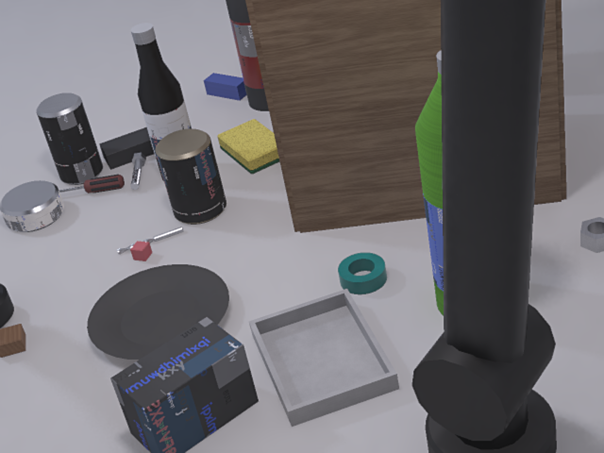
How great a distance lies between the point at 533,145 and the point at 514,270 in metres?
0.114

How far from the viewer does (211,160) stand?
1.385 m

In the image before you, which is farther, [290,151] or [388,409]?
[290,151]

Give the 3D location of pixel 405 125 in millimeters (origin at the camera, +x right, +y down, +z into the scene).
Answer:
(124, -120, 1267)

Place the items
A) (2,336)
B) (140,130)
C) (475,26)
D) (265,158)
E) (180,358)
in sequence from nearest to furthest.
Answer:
(475,26)
(180,358)
(2,336)
(265,158)
(140,130)

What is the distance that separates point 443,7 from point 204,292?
24.89 inches

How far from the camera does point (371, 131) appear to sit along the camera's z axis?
50.10 inches

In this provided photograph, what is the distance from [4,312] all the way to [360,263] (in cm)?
44.1

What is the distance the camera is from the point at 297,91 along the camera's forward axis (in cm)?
124.3

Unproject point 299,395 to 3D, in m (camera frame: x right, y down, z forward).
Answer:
(-0.002, 0.179, 1.119)

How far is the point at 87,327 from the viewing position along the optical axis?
1254 millimetres

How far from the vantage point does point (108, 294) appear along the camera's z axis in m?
1.300

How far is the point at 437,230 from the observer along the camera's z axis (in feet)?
3.648

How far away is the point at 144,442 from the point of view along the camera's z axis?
3.570 ft

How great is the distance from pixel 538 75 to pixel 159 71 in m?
0.768

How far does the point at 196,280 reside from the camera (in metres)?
1.299

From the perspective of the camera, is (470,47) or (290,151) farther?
(290,151)
